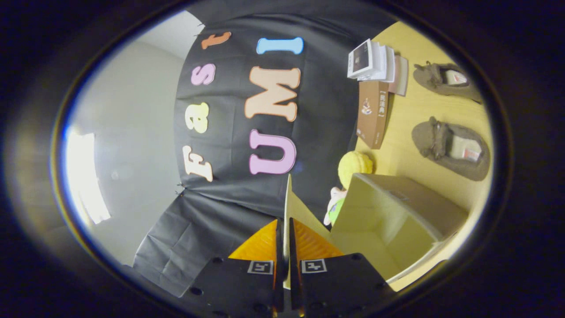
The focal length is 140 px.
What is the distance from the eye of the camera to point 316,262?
2.49 inches

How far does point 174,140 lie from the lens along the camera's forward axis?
94.7 centimetres

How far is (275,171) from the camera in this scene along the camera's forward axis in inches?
36.53

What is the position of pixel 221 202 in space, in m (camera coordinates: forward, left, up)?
(1.054, 0.514, -0.345)

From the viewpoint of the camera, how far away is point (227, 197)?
1.059m

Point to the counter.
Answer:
(415,119)

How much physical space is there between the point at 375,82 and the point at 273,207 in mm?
1025

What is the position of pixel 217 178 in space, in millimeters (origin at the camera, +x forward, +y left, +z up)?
(1030, 524, -123)

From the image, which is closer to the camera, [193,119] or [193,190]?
[193,119]

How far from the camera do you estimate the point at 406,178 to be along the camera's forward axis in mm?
275

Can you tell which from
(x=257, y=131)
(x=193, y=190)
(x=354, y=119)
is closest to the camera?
(x=354, y=119)

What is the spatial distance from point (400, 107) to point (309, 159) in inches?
24.25

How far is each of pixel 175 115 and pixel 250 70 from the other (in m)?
0.734

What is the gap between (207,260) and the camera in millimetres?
666

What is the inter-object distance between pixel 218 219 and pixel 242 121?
821mm

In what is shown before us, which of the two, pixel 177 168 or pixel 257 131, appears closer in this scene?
pixel 257 131

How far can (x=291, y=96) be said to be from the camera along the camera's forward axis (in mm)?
721

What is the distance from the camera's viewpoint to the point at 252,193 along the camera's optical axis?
1022mm
